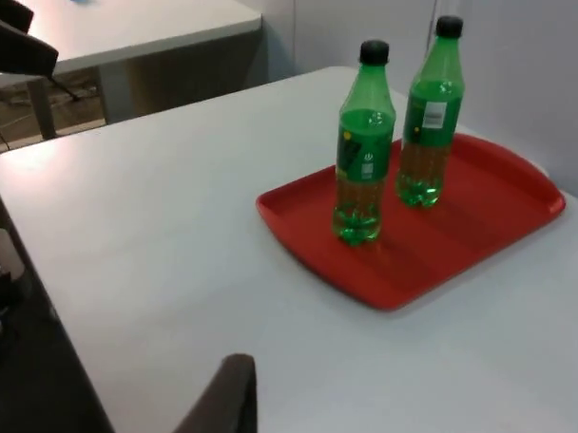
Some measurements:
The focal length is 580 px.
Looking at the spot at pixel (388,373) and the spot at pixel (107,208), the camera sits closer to the spot at pixel (388,373).
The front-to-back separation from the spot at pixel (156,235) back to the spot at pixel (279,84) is 14.7 in.
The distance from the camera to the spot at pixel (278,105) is 40.6 in.
